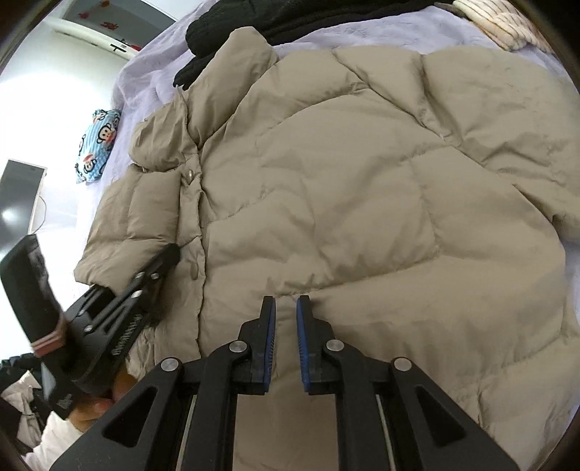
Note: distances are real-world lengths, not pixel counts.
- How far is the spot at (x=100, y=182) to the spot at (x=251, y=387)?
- Roughly 75.7 centimetres in a straight line.
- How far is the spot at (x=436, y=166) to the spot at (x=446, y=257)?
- Roughly 4.7 centimetres in a straight line.
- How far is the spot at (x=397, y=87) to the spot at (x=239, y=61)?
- Roughly 13.9 centimetres in a straight line.
